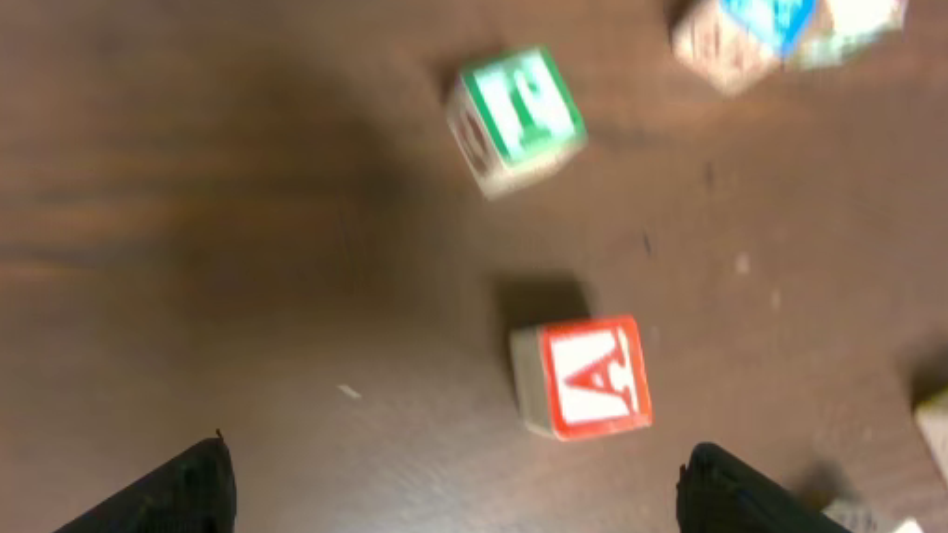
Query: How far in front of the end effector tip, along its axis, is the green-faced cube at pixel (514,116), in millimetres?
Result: 107 mm
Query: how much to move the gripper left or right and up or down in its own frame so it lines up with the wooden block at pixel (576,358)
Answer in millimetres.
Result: right: 34 mm; down: 27 mm
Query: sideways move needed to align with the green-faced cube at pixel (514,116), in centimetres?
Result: right: 1.7 cm
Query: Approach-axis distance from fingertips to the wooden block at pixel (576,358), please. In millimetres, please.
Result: 69 mm
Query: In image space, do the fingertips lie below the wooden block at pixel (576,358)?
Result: yes
